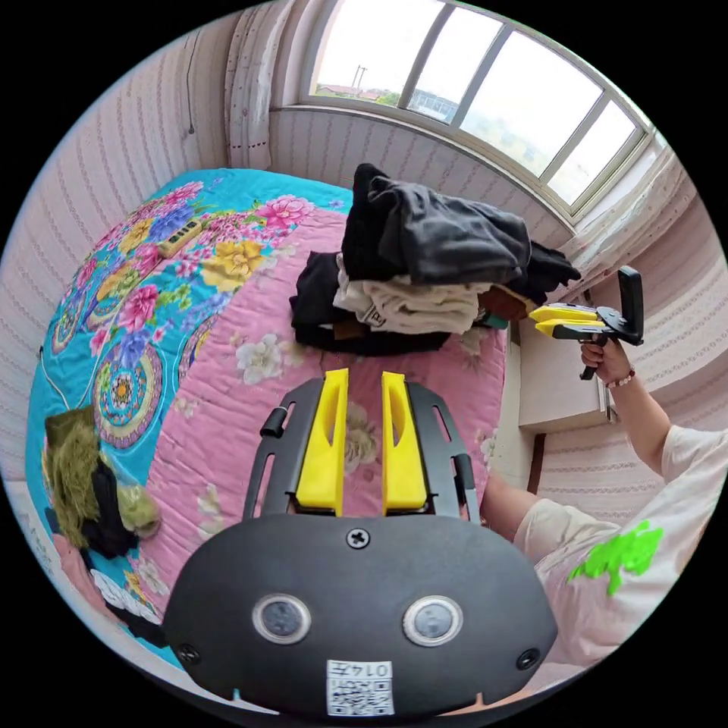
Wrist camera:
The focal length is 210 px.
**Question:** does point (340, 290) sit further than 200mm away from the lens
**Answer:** yes

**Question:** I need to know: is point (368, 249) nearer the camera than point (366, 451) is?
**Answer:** yes

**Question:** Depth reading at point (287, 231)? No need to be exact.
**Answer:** Its depth is about 625mm.

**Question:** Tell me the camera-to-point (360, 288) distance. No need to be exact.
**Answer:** Close to 404mm.

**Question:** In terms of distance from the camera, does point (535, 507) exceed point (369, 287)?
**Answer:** yes

